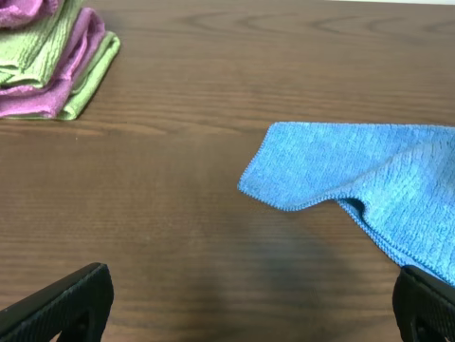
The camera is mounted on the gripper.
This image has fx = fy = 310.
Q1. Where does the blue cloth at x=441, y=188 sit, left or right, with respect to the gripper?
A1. Right.

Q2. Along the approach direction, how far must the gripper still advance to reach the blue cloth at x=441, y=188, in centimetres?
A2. 16.1 cm.

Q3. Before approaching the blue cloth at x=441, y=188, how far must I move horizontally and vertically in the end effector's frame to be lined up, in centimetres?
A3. Right: 16.6 cm, then down: 5.7 cm.

